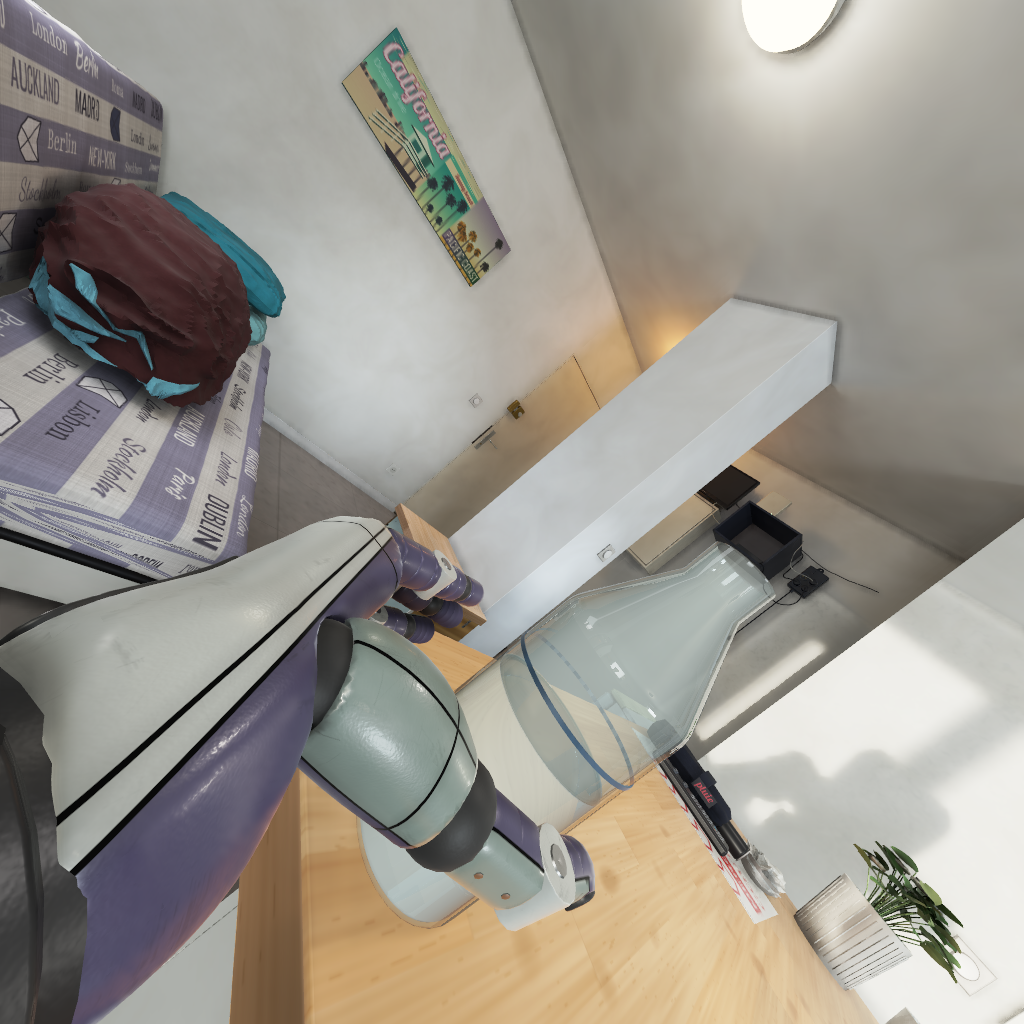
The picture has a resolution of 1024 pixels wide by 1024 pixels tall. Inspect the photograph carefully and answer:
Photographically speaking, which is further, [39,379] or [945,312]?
[945,312]

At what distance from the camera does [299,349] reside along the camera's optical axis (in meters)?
2.421

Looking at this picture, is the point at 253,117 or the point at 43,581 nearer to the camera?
the point at 43,581

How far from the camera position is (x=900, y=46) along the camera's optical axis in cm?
102.4

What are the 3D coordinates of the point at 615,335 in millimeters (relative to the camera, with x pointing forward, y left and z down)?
(3301, -880, -1502)

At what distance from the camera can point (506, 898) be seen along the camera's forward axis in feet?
0.294

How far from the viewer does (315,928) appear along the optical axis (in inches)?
5.41

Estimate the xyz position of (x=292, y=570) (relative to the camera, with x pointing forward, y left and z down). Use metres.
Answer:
(0.078, 0.044, 0.012)

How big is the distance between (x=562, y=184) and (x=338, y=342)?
1.762 metres

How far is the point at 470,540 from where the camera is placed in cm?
216.0

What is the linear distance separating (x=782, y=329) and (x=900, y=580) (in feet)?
5.094

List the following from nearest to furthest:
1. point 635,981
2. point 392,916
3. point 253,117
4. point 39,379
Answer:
1. point 392,916
2. point 635,981
3. point 39,379
4. point 253,117

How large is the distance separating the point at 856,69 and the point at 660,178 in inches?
37.30

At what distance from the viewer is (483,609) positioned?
186.6 cm

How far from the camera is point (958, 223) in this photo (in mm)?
1167

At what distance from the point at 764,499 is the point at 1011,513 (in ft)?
3.409

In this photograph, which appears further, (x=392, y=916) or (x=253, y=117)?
(x=253, y=117)

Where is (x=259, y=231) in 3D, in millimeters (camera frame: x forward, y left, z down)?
(2045, 1330, -1478)

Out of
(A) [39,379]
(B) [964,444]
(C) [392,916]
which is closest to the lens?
(C) [392,916]

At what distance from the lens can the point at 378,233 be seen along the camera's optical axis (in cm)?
225.3

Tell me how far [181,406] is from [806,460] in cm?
321.3

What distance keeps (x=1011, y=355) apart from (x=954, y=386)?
218 millimetres

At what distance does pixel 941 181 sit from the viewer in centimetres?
113.5
